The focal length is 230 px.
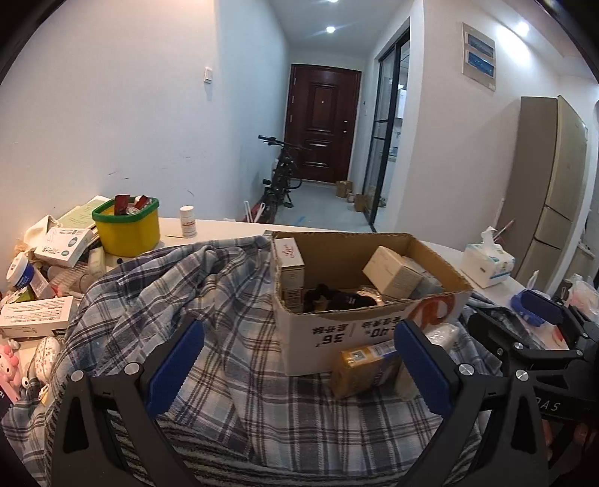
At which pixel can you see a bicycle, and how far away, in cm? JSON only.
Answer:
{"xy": [279, 176], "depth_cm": 213.7}

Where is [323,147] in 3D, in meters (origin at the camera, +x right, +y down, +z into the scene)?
(0.429, -1.872, 3.768)

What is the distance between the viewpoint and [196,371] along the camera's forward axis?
19.9cm

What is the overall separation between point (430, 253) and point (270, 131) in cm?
288.6

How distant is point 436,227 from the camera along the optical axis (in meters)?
1.493

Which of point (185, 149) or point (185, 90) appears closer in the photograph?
point (185, 90)

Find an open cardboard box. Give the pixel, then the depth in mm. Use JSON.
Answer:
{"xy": [374, 330], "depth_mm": 195}

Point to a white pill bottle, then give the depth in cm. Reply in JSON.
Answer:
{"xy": [188, 221], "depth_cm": 43.5}

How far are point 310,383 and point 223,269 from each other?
0.183 metres

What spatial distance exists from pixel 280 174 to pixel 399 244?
2.029 meters

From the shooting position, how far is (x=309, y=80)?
3.160 metres

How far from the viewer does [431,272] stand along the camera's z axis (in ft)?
0.898

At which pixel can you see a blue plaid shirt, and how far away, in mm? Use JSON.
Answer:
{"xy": [210, 300], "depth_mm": 275}

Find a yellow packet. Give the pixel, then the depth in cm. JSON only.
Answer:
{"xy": [363, 369], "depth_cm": 17.1}

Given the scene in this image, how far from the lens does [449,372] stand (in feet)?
0.205

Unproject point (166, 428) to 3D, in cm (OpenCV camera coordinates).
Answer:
(-10.7, 14.1, 12.1)

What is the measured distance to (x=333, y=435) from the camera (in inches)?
6.07

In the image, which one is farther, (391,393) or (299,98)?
(299,98)

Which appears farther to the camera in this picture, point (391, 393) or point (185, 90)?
point (185, 90)

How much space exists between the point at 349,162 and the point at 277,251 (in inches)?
159.99

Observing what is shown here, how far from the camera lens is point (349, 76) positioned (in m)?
3.047

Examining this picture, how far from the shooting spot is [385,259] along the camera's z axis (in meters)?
0.266
